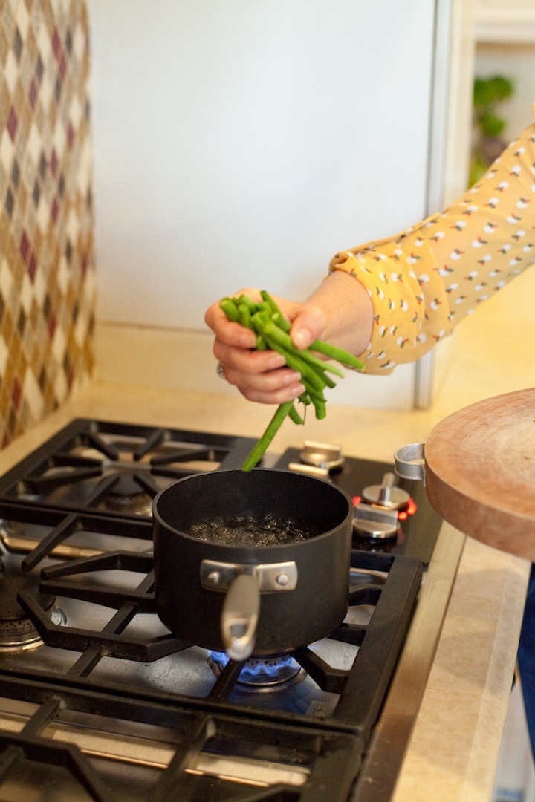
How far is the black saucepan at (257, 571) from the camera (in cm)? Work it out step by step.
Opposite edges: (154, 565), (350, 565)
Physical size ≈ 13.8 cm
Size in the image = 350 - 154 = 196 px
Focal length ≈ 950 px
Depth = focal length · physical size / size in the image = 950 · 13.8 / 196 = 66.9 cm
